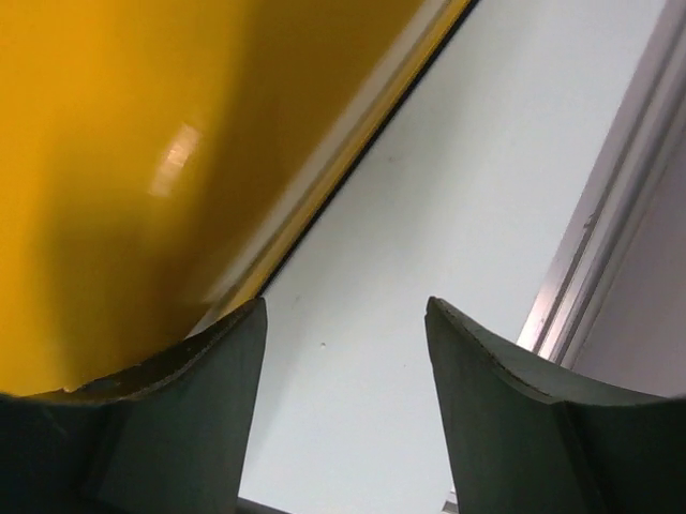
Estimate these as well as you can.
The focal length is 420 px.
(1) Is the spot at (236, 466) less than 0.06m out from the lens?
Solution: Nope.
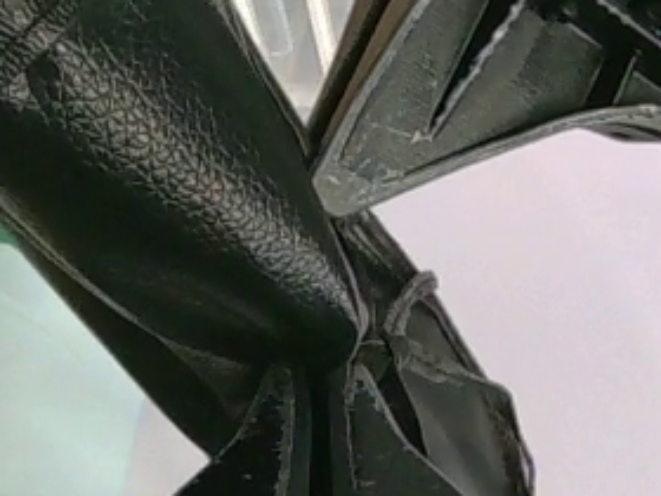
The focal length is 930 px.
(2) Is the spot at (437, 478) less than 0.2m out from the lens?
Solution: Yep.
